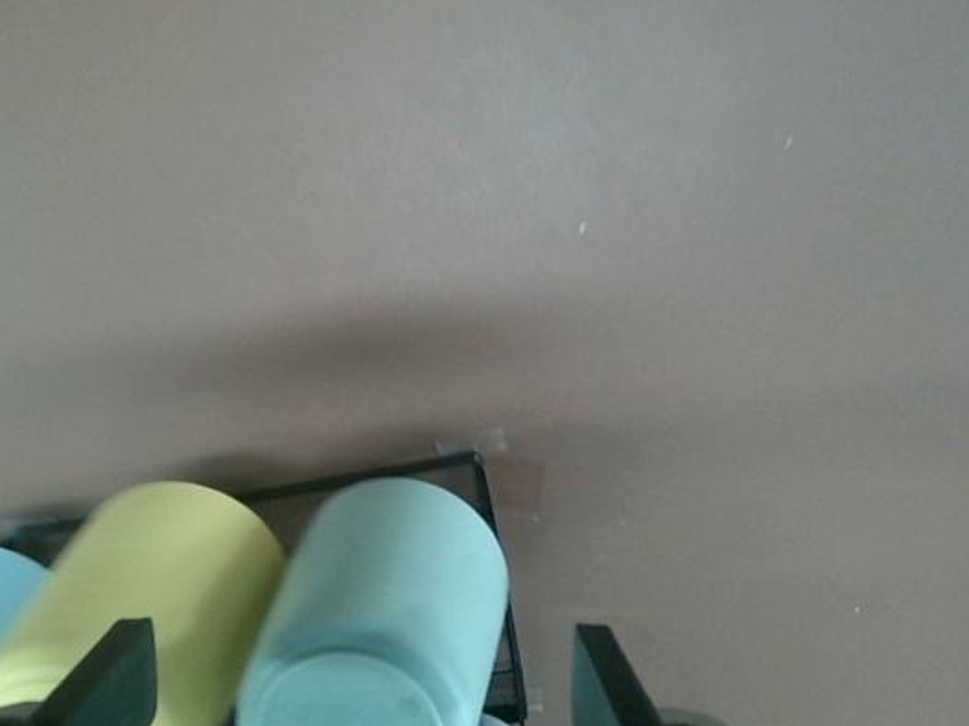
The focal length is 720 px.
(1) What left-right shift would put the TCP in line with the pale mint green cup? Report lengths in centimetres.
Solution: 0.2 cm left
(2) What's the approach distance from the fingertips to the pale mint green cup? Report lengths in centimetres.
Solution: 0.9 cm
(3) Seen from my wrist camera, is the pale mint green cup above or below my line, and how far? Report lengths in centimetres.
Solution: 1.5 cm down
